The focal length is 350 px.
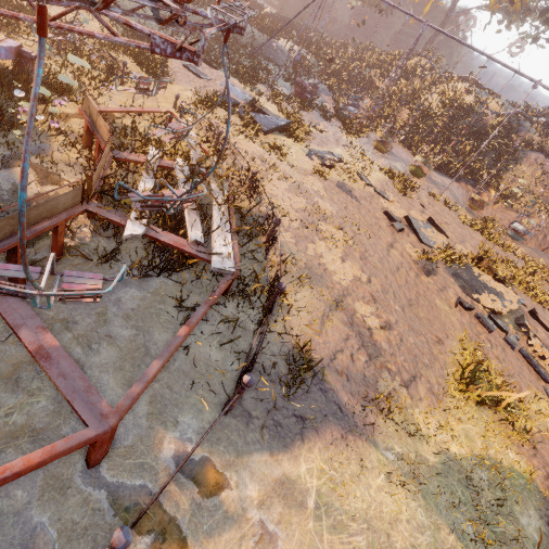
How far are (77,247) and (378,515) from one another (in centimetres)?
599

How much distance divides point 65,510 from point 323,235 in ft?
24.9

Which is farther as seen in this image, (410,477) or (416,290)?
(416,290)

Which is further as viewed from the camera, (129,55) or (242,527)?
(129,55)

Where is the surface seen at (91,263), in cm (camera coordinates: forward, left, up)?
(553, 297, 20)

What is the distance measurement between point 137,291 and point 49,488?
9.00 feet

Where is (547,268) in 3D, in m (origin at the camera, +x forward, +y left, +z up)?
(17.29, -13.15, 0.35)

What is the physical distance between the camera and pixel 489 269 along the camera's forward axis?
1292 cm

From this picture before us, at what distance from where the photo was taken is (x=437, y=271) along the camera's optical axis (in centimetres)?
1172

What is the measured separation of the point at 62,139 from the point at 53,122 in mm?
375

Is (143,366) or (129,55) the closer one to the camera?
(143,366)

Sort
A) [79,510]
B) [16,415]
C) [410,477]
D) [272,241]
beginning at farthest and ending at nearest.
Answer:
[272,241] > [410,477] > [16,415] > [79,510]

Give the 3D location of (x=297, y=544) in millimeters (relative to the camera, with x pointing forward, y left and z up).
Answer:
(4312, -268, -3176)

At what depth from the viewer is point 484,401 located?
7.67m

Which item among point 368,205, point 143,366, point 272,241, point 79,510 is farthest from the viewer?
point 368,205

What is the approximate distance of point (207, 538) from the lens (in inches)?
157

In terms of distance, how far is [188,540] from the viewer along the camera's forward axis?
392 cm

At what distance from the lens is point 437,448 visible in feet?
20.3

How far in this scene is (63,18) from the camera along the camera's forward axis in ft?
38.5

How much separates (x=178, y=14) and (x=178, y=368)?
14.2 ft

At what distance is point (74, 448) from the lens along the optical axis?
3239mm

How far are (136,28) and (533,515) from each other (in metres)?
8.70

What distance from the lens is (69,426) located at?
13.4 ft
